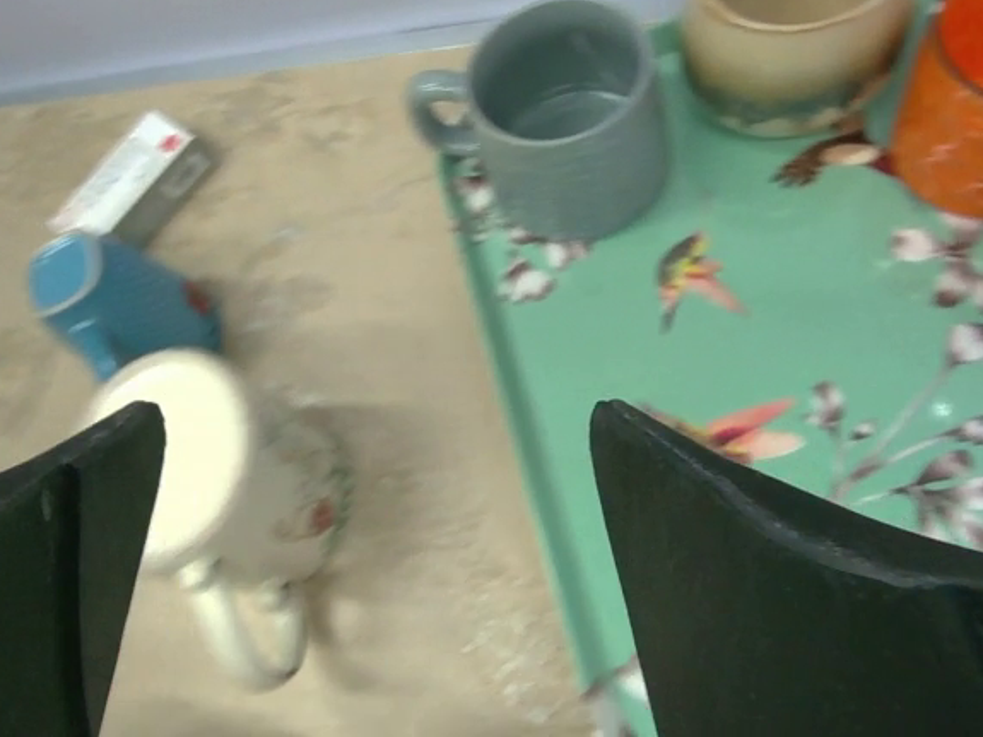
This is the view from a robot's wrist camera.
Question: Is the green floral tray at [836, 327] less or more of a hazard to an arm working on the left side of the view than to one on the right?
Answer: Less

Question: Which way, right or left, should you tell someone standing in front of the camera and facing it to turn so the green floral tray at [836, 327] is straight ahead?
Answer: Left

